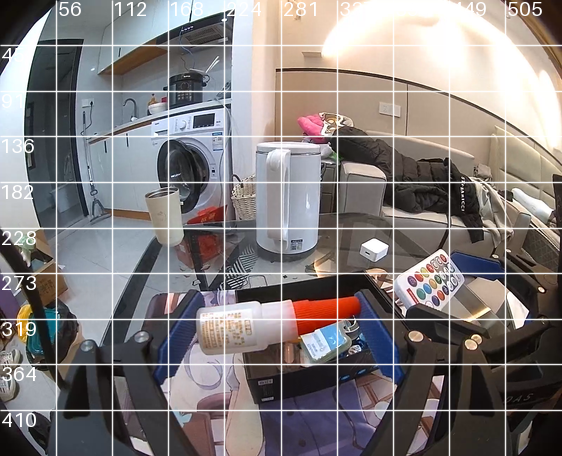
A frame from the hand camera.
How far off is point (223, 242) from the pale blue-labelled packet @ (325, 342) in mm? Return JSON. {"result_mm": 343}
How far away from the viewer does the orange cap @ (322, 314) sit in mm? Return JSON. {"result_mm": 99}
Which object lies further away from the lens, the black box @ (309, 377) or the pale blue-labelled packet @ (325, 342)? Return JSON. {"result": "pale blue-labelled packet"}
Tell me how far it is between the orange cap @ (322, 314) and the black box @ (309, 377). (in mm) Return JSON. {"result_mm": 113}
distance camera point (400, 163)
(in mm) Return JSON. {"result_mm": 1077}
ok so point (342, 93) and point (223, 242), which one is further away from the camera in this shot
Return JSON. {"result": "point (342, 93)"}
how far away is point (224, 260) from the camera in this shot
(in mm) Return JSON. {"result_mm": 430}
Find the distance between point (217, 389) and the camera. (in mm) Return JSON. {"result_mm": 190}
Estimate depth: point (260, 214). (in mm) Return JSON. {"result_mm": 443}
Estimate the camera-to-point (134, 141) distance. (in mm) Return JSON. {"result_mm": 1321}
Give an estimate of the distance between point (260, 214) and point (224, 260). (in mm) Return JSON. {"result_mm": 120}
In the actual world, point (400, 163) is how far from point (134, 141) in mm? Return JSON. {"result_mm": 1907}
